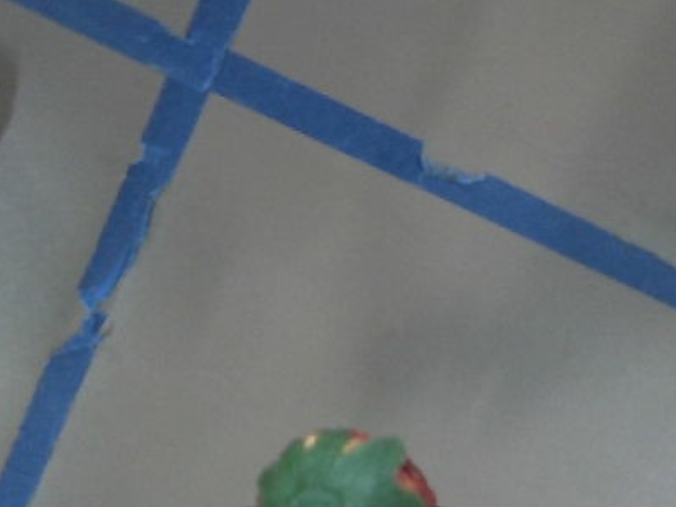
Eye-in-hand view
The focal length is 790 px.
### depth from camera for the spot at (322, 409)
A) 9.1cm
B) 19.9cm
B

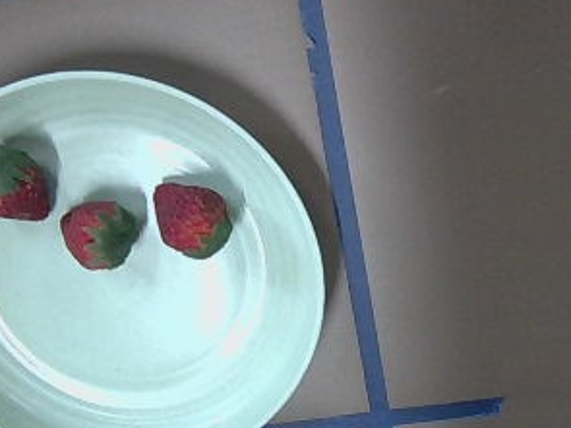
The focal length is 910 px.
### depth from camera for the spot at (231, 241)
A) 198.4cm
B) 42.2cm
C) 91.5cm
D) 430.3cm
B

